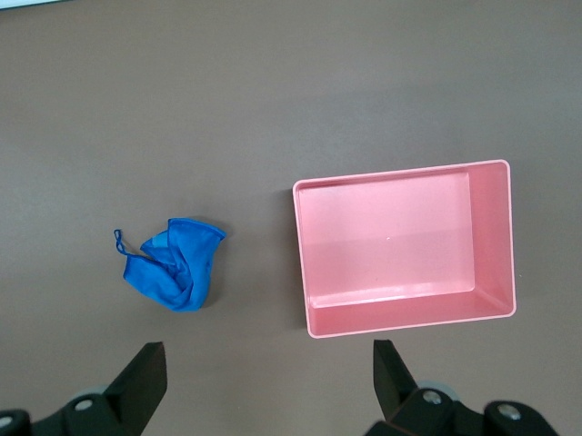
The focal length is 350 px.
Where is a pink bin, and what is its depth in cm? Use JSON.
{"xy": [405, 249], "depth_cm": 62.5}
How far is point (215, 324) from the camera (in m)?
0.643
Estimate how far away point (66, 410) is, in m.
0.103
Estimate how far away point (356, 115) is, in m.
0.600
